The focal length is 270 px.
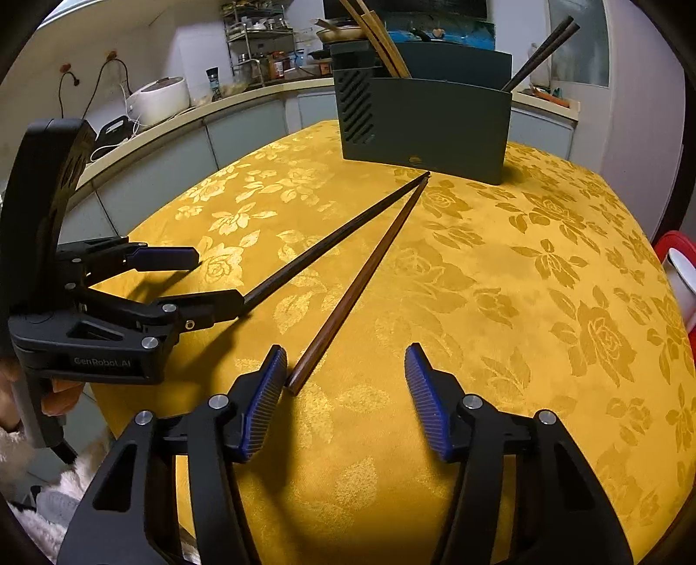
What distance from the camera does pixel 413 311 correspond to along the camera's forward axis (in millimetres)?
147

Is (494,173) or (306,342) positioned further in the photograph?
(494,173)

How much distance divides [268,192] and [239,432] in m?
0.27

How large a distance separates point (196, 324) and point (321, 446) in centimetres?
8.2

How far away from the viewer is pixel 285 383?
0.12m

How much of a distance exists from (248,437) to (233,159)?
1.02 m

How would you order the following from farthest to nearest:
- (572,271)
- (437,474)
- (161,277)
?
(161,277), (572,271), (437,474)

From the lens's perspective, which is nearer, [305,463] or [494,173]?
[305,463]

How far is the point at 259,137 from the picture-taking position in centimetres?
93.6

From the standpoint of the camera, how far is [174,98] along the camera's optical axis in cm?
72.6

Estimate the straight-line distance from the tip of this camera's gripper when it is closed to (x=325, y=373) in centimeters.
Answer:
1.4

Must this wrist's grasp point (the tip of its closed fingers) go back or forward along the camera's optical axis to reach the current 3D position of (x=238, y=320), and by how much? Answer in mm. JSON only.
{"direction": "forward", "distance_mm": 24}

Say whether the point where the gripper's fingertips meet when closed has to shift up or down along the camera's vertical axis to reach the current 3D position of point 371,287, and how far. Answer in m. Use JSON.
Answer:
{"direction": "up", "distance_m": 0.035}

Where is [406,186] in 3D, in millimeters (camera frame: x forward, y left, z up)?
(257, -63, 101)

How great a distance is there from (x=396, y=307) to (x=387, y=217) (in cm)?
9.5

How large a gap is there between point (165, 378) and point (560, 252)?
304 millimetres

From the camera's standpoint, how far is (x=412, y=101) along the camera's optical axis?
0.776ft

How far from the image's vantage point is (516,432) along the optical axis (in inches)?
2.45

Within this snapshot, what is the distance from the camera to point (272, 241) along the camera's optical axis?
8.17 inches

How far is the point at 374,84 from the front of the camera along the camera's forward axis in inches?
9.40

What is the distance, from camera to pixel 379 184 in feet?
0.87

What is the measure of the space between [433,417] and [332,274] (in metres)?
0.12

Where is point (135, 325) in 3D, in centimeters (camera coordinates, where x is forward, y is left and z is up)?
(9.0, 9.2, -1.8)

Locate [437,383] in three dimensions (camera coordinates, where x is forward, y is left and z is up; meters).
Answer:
(0.086, -0.032, -0.034)

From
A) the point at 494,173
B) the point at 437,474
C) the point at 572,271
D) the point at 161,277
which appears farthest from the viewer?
the point at 494,173

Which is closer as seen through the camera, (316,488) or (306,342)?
(316,488)

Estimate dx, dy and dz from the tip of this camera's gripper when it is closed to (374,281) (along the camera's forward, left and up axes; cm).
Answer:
(3.7, -1.7, 3.9)
